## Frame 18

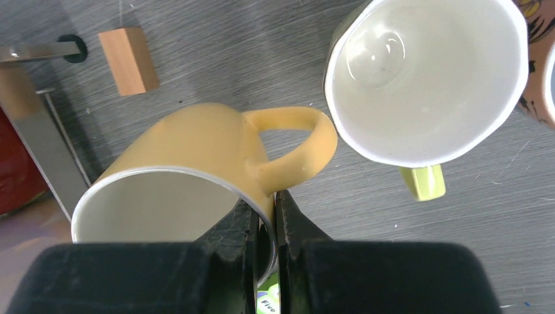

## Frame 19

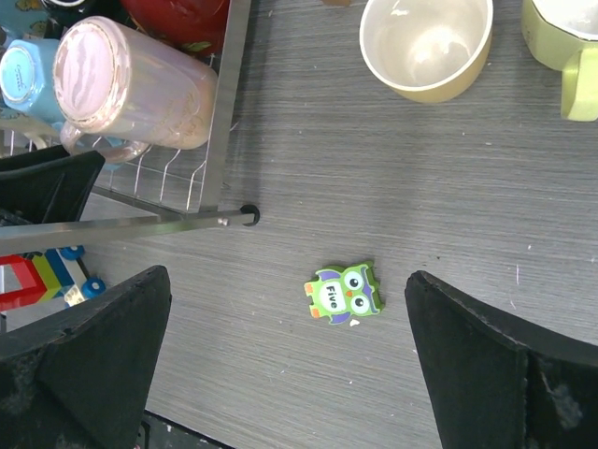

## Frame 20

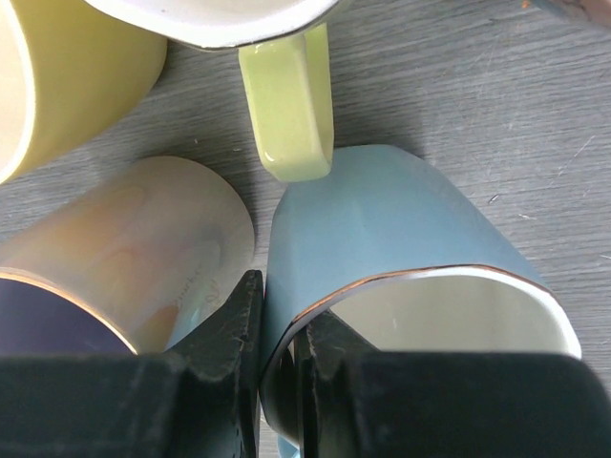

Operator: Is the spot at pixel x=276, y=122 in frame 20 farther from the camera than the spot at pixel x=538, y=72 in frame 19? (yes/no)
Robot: no
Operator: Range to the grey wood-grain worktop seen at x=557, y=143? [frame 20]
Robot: approx. 19cm
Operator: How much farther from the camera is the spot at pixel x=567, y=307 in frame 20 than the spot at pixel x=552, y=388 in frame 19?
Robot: 15cm
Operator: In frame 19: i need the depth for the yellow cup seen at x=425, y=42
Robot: approx. 35cm
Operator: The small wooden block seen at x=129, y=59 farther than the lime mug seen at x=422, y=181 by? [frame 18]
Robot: approx. 7cm
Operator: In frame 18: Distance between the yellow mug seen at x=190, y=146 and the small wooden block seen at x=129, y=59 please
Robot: approx. 16cm
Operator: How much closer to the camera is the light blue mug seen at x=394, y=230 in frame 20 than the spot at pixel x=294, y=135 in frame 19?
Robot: 30cm
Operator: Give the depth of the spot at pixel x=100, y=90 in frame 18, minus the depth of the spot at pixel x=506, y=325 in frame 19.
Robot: 17cm
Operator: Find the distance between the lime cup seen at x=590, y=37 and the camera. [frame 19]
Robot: approx. 21cm
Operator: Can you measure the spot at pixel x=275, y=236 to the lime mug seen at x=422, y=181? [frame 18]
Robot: approx. 11cm
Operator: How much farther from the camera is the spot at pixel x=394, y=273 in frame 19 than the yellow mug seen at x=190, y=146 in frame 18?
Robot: 27cm
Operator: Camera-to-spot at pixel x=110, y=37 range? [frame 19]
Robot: approx. 29cm
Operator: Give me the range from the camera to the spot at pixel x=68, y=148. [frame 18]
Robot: approx. 24cm
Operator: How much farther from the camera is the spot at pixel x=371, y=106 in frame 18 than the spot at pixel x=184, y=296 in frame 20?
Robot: 6cm
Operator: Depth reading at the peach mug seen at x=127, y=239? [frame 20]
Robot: approx. 13cm
